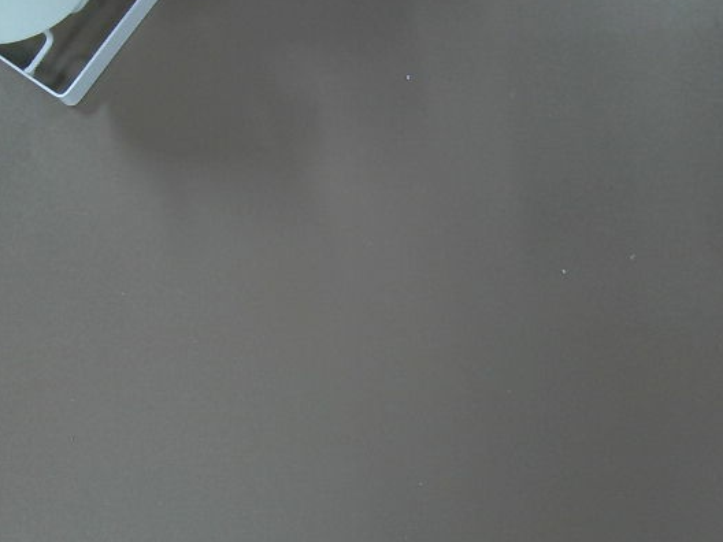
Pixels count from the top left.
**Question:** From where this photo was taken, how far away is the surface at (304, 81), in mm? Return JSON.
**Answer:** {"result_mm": 357}

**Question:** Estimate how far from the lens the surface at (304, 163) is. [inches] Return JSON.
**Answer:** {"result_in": 13.9}

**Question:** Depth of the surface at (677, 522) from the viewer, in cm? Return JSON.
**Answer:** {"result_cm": 33.9}

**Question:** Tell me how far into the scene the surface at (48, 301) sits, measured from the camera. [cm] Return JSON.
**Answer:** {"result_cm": 34.3}

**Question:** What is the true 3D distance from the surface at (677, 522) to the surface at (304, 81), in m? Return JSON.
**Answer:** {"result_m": 0.313}

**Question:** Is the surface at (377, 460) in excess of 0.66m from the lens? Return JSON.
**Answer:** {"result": false}

